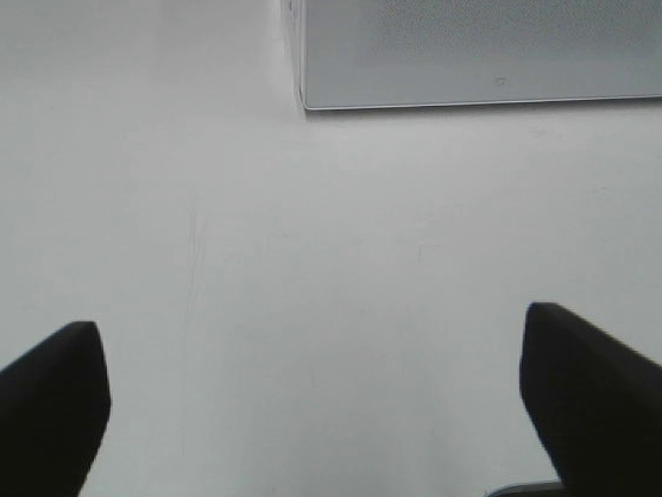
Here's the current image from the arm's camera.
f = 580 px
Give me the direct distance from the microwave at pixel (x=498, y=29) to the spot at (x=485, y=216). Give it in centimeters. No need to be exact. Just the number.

16

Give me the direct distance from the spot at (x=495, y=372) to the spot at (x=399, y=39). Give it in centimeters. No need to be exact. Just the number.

27

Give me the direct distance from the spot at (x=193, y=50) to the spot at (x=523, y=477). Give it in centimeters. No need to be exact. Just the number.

50

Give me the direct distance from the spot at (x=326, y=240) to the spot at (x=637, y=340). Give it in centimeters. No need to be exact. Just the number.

23

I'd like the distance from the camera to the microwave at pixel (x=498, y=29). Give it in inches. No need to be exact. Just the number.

19

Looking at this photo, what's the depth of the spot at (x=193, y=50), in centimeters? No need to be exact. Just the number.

61

